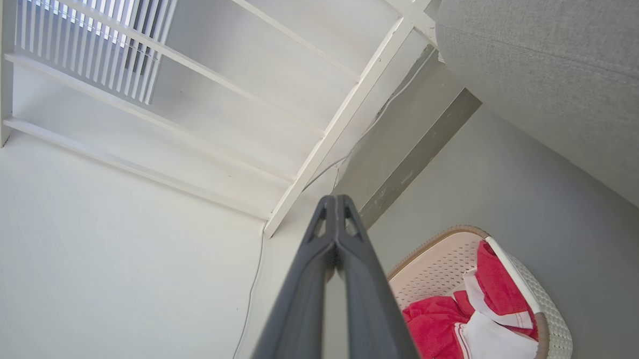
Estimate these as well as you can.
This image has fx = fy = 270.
(1) I need to know if the laundry basket at (553, 334) is closer than 600 millimeters to the camera.
Solution: Yes
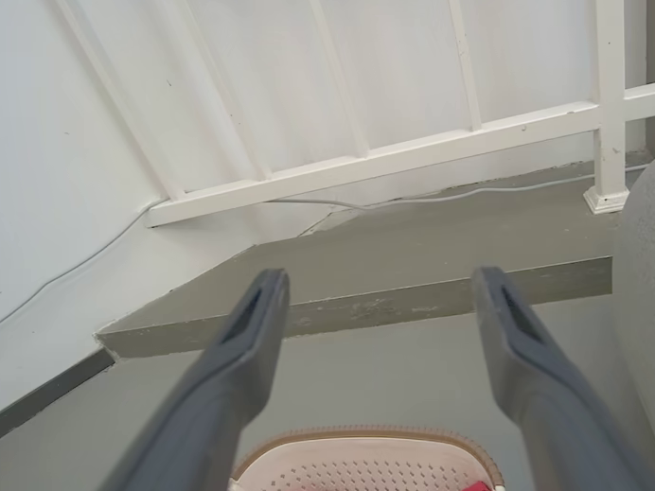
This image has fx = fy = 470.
(2) I need to know if point (191, 206) is closer than 400 millimeters to the camera.
Solution: No
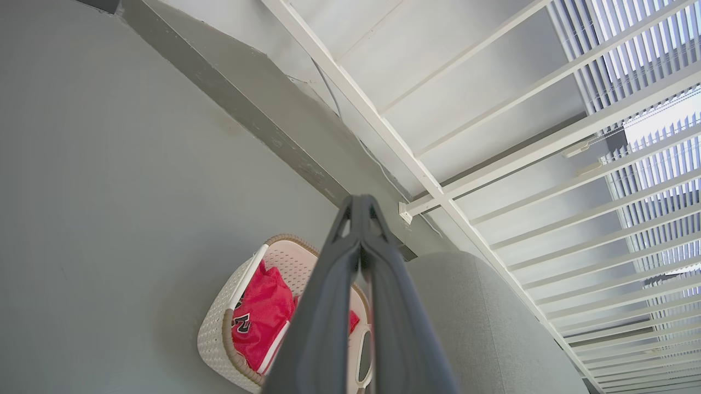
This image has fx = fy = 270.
(3) I need to know if the laundry basket at (214, 334) is closer than 800 millimeters to the camera.
Solution: Yes
